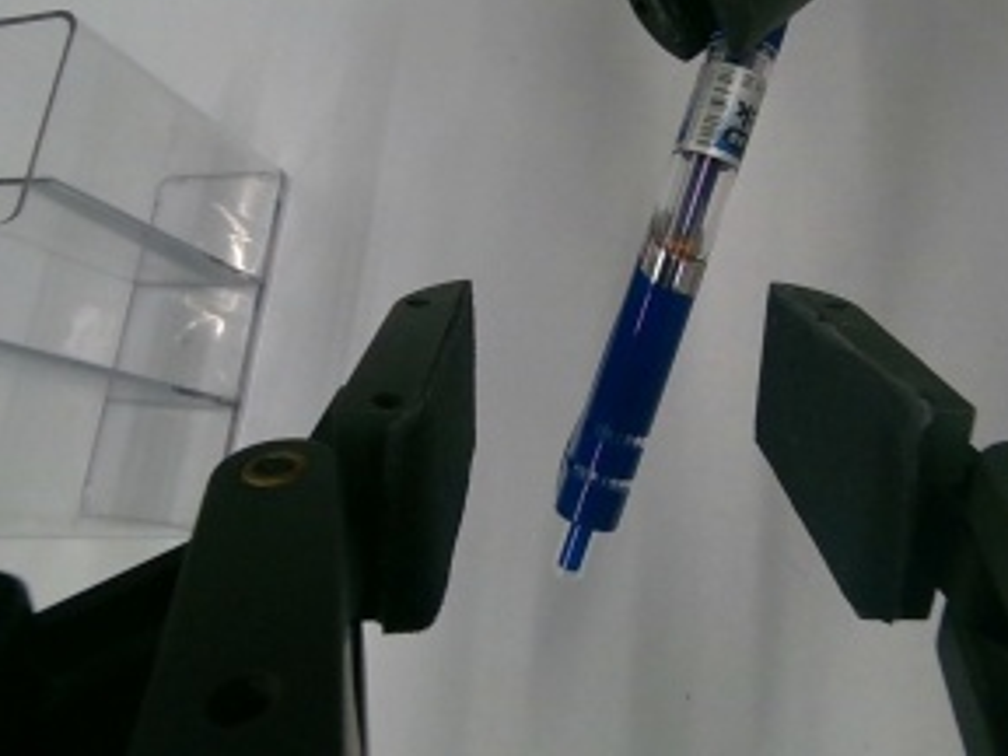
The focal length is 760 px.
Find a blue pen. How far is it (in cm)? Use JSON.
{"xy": [603, 449], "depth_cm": 13.3}
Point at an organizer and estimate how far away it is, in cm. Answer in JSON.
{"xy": [57, 208], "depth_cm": 18.3}
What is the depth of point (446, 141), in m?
0.250
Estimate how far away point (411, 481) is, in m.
0.076
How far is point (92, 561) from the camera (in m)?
0.247
